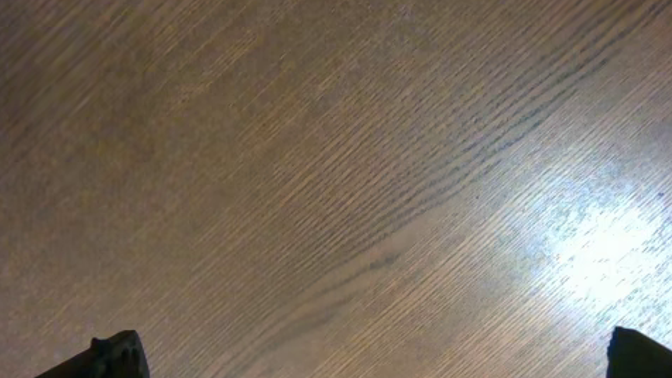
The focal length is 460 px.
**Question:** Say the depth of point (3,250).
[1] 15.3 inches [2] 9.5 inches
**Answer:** [2]

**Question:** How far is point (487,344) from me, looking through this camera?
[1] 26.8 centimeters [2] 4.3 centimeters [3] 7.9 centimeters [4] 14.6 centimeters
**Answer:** [1]

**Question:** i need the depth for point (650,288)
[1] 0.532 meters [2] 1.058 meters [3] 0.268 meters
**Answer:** [3]

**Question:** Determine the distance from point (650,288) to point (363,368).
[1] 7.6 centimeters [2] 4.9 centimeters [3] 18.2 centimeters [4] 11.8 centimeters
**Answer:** [3]

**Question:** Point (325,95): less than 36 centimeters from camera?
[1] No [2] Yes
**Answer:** [2]

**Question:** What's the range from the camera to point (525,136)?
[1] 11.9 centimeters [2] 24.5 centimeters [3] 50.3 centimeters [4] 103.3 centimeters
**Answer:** [2]

